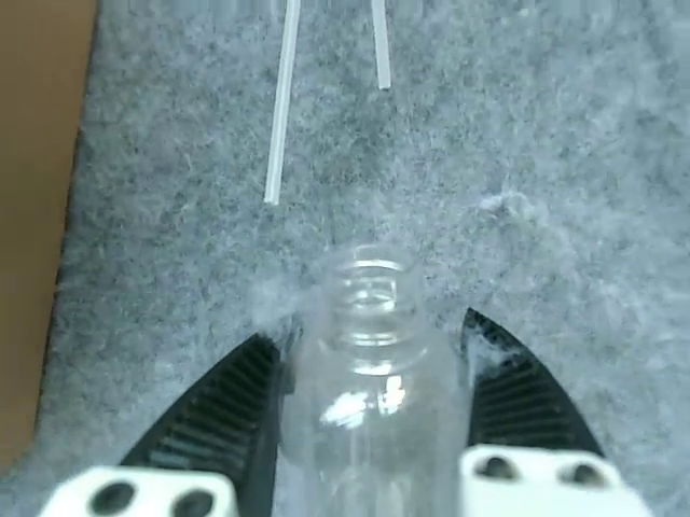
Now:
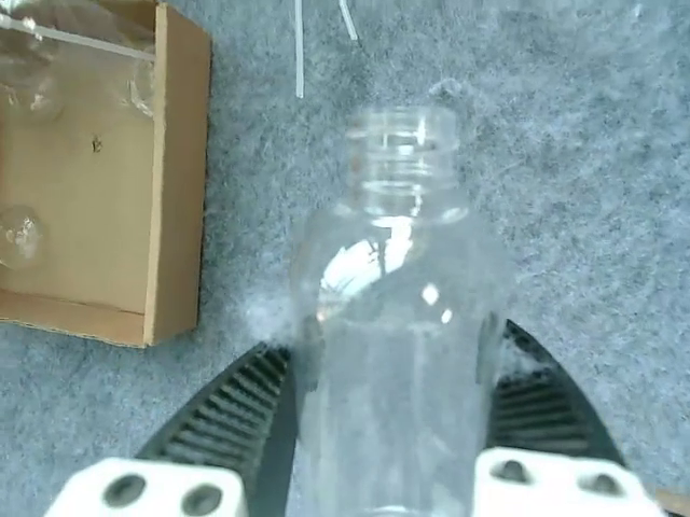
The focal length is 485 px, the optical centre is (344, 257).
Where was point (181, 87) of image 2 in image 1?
[23, 101]
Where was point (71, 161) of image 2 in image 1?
out of view
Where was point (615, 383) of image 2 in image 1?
out of view
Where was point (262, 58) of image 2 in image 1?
[200, 53]
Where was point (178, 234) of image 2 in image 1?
[2, 355]
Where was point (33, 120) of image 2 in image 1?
out of view
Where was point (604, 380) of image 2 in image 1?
out of view
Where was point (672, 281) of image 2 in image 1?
out of view
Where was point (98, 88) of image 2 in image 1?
out of view
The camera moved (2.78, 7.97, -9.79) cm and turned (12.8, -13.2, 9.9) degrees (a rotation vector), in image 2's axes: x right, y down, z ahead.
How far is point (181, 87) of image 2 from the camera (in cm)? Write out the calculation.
Match in image 1: (23, 101)
Lens distortion: small
Without the rotation = (23, 101) rotated by (-12.8, 13.2, -9.9) degrees = (162, 265)
Parallax in y = 265 - 87 = 178 px
Pixels from centre = 265 - 257 = 8 px
Depth = (focal length * move down - pixels from centre * move ahead) / parallax = (485 * 7.97 - 8 * (-9.79)) / 178 = (3865.45 - (-78.32)) / 178 = 3943.77 / 178 = 22.2 cm
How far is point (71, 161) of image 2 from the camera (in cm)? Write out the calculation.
Match in image 1: out of view, so can't triangulate
Depth ~ 27.4 cm
